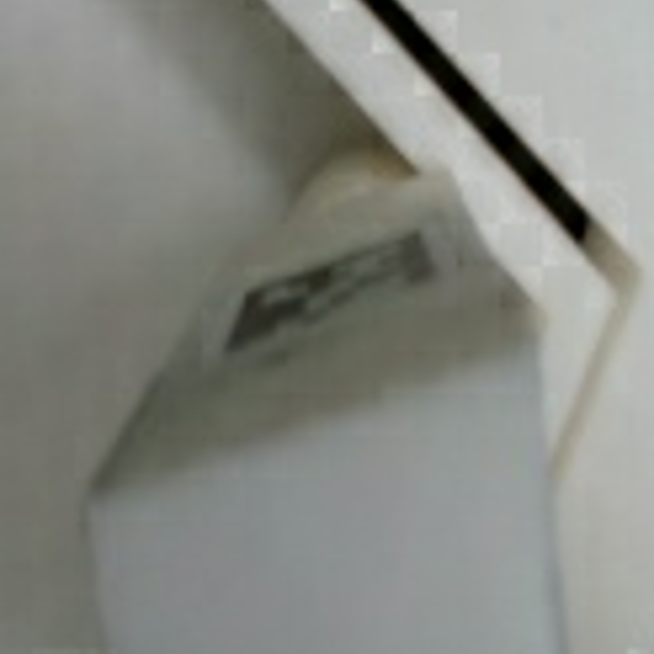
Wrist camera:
<question>Camera distance of the surface at (151, 289)?
a. 14 centimeters
b. 27 centimeters</question>
<answer>a.</answer>
<question>Quick one: depth of the surface at (178, 225)?
a. 14 centimeters
b. 7 centimeters</question>
<answer>a.</answer>
<question>How much distance lies between the surface at (252, 23) and the surface at (77, 231), point to point? Use cm.</question>
<answer>3 centimeters</answer>
